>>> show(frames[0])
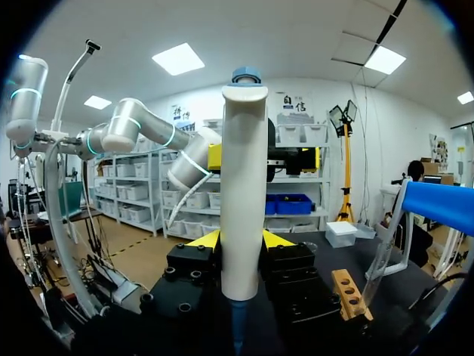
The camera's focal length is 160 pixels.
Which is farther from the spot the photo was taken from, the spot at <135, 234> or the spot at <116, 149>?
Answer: Of the spot at <135, 234> and the spot at <116, 149>, the one farther from the camera is the spot at <135, 234>.
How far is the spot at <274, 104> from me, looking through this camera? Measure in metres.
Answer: Judging by eye, the spot at <274, 104> is 2.29 metres from the camera.
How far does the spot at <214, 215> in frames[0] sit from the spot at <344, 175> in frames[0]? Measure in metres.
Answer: The segment joining the spot at <344, 175> in frames[0] and the spot at <214, 215> in frames[0] has a length of 2.13 metres.
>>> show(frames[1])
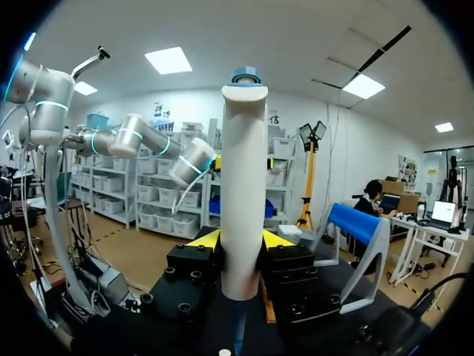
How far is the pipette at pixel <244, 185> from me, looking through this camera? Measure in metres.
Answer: In camera coordinates, the pipette at pixel <244, 185> has a depth of 0.08 metres.
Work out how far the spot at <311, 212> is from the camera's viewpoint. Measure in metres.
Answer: The camera depth at the spot at <311, 212> is 2.56 metres.
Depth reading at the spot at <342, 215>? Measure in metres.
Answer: The camera sees the spot at <342, 215> at a depth of 0.41 metres.
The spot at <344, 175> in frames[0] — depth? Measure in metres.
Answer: The camera sees the spot at <344, 175> in frames[0] at a depth of 2.06 metres.
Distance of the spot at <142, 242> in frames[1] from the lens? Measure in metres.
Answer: The range from the camera to the spot at <142, 242> in frames[1] is 1.86 metres.
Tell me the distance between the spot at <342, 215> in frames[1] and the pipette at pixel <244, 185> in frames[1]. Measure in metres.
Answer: The straight-line distance between the spot at <342, 215> in frames[1] and the pipette at pixel <244, 185> in frames[1] is 0.48 metres.
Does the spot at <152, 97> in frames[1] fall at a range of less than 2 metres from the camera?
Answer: No.
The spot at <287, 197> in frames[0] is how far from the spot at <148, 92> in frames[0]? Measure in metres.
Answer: The spot at <148, 92> in frames[0] and the spot at <287, 197> in frames[0] are 3.18 metres apart.
